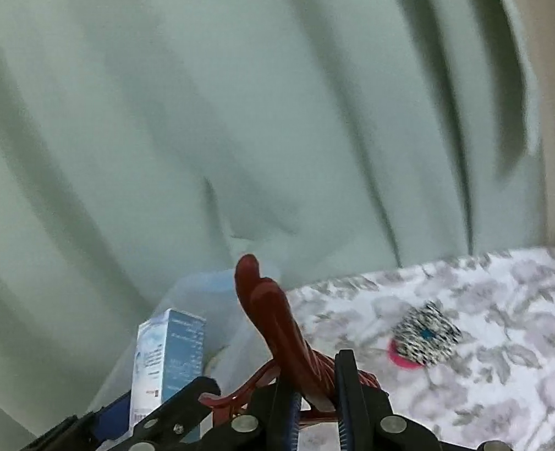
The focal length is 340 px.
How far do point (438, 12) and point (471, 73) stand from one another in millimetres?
75

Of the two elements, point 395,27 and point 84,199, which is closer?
point 395,27

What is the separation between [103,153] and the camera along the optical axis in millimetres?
474

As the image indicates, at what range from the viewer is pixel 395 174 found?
0.399 metres

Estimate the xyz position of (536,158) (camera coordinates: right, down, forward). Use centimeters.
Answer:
(32.5, -9.9, 33.6)

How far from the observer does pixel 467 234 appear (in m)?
0.432

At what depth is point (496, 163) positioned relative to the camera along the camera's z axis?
34.6cm

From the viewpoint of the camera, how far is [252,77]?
15.60 inches

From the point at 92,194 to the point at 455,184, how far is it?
547mm

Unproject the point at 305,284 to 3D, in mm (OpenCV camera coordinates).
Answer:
(50, 108, 609)

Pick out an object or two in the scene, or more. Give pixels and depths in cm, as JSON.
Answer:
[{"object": "container", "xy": [208, 289], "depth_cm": 48.5}]

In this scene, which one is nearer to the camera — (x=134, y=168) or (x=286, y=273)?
(x=134, y=168)

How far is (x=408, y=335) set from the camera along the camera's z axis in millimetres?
375

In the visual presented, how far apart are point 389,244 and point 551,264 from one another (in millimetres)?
256

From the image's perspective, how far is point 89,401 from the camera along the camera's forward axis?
42.9 centimetres

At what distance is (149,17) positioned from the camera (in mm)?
357

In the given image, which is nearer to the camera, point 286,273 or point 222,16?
point 222,16

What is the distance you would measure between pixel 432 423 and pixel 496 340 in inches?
5.13
